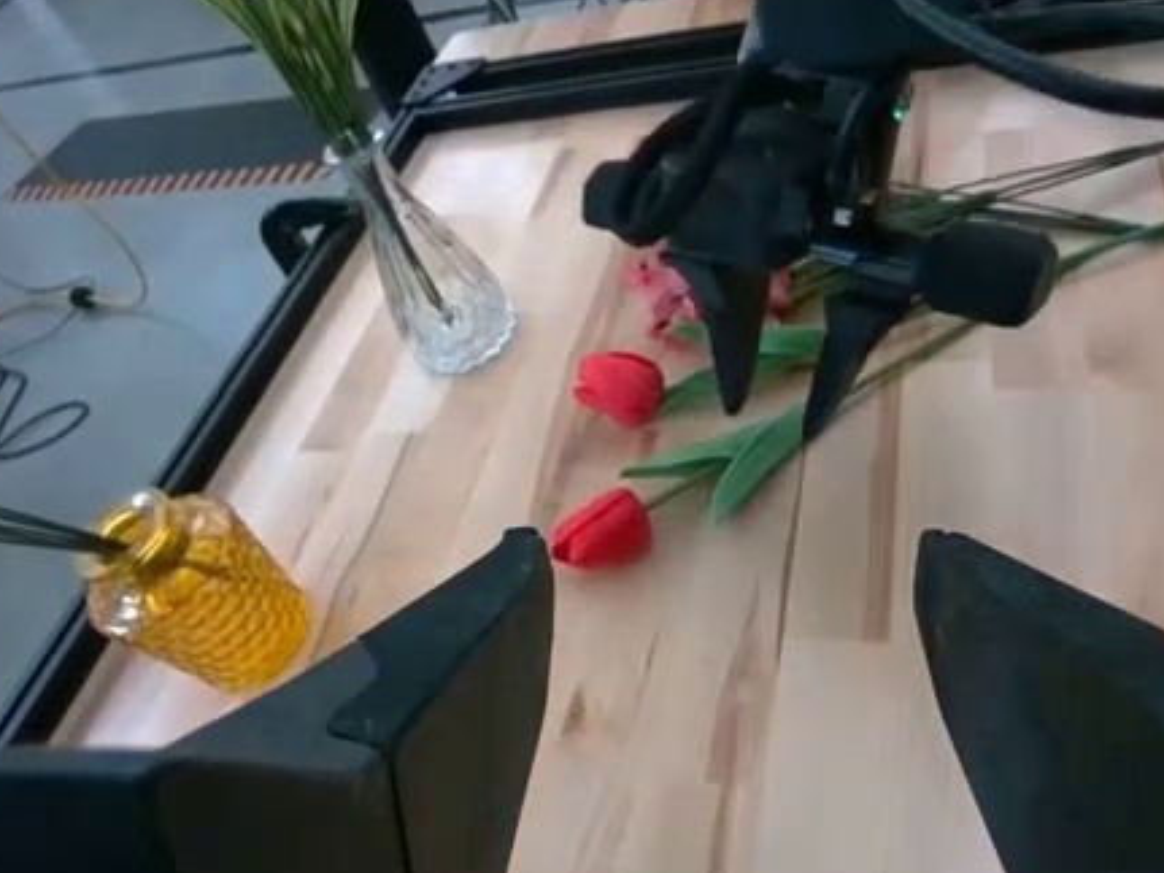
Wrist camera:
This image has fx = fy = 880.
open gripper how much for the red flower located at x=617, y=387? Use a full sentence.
A gripper closing on the red flower located at x=617, y=387 needs an opening of about 4.5cm.
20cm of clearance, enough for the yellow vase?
Yep
